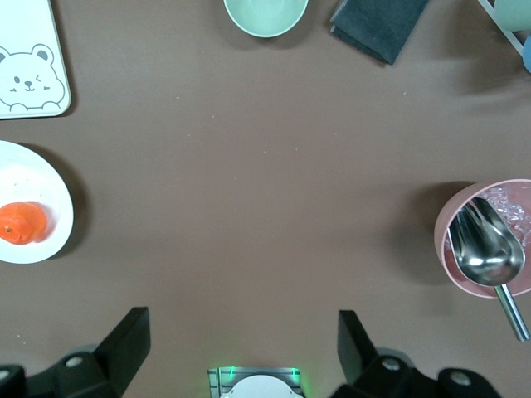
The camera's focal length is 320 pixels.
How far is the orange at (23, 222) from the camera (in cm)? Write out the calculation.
True size ≈ 7.3 cm
Edges: (23, 202), (23, 244)
Size in pixels = 244 - 202 = 42 px
Distance from the camera = focal length × true size / size in pixels = 320 × 7.3 / 42 = 55.6 cm
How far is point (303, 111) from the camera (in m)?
0.536
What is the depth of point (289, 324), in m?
0.652
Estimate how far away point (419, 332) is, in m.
0.649
